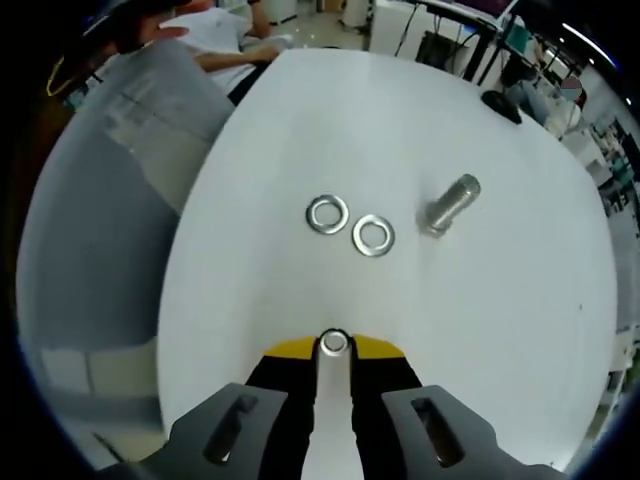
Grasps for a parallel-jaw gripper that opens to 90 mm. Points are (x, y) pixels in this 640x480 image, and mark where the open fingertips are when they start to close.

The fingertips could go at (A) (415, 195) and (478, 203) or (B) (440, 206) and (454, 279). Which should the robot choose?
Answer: A

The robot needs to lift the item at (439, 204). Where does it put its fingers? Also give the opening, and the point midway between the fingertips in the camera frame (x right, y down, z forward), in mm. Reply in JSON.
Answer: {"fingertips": [[434, 184], [468, 225]], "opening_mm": 41, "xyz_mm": [94, -30, 139]}

